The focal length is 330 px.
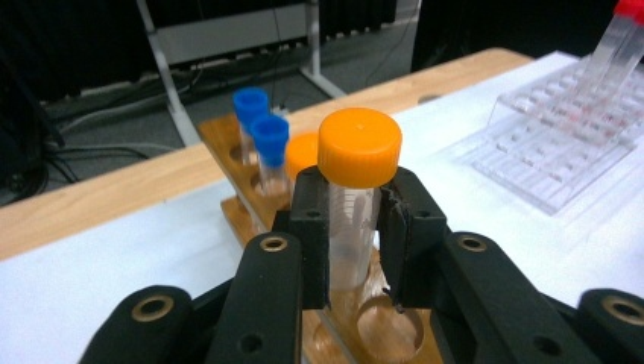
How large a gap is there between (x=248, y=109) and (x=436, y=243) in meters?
0.11

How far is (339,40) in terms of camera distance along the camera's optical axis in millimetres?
2324

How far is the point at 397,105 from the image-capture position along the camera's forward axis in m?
0.44

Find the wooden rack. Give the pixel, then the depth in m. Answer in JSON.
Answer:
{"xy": [383, 334], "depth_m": 0.113}

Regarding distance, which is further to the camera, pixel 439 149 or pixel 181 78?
pixel 181 78

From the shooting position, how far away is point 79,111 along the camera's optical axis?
63.87 inches

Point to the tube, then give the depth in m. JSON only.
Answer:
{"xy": [351, 228], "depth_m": 0.087}

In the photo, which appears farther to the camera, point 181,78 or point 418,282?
point 181,78

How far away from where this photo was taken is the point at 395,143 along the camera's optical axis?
7.1 centimetres

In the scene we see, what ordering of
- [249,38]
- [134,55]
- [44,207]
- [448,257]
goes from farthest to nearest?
[134,55] → [249,38] → [44,207] → [448,257]

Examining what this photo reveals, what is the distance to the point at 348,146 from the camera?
0.07 metres

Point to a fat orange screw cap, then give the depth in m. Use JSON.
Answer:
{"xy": [360, 146], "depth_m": 0.069}

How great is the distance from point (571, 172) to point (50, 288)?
0.40 m

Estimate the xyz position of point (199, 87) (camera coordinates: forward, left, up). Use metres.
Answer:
(1.807, 0.671, 0.525)

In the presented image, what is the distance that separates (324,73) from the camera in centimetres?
191.7

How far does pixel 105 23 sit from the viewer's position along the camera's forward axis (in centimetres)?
163.6

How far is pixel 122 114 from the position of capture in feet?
5.27

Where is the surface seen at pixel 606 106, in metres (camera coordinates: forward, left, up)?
(0.257, -0.223, 0.060)

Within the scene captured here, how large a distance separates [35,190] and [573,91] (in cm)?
155.6

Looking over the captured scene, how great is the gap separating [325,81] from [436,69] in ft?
4.28
